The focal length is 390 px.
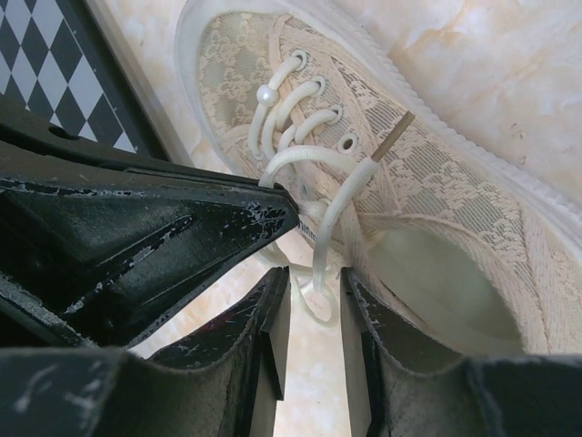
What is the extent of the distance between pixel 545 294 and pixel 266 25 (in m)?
0.154

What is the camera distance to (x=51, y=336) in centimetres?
12.7

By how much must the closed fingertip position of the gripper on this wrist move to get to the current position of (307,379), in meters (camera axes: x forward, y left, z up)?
(0.124, -0.004, -0.090)

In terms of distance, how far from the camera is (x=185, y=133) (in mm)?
294

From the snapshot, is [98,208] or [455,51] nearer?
[98,208]

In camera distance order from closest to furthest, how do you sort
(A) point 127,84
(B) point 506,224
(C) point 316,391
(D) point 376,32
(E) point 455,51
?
1. (B) point 506,224
2. (E) point 455,51
3. (D) point 376,32
4. (C) point 316,391
5. (A) point 127,84

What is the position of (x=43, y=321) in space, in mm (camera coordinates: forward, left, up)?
(123, 74, -31)

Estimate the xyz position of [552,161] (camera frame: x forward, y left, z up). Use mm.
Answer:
(159, -112, 24)

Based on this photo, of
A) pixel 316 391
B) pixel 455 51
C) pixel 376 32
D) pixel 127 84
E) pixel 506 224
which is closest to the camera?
pixel 506 224

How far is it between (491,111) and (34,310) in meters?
0.188

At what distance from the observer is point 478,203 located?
0.122 m

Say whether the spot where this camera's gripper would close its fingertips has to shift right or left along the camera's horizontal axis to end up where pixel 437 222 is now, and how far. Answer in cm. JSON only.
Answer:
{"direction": "right", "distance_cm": 3.8}

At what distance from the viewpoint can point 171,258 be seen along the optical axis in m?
0.137

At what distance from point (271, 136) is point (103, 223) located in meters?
0.081

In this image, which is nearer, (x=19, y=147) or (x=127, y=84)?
(x=19, y=147)

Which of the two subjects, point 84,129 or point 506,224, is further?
point 84,129

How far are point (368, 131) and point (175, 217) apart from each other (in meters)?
0.074

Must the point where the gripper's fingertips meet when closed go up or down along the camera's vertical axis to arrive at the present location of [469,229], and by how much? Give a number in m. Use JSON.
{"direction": "up", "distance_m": 0.018}

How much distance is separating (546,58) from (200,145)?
217mm

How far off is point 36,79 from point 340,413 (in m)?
0.376

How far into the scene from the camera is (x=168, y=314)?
13.9 cm

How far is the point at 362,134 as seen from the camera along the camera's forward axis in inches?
5.65

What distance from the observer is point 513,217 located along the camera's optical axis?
119 mm

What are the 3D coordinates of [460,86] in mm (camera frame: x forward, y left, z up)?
(176, -78, 61)

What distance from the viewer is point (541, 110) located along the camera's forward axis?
0.518 feet

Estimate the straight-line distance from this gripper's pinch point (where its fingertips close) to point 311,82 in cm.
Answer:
7.8

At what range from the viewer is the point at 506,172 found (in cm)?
16.2
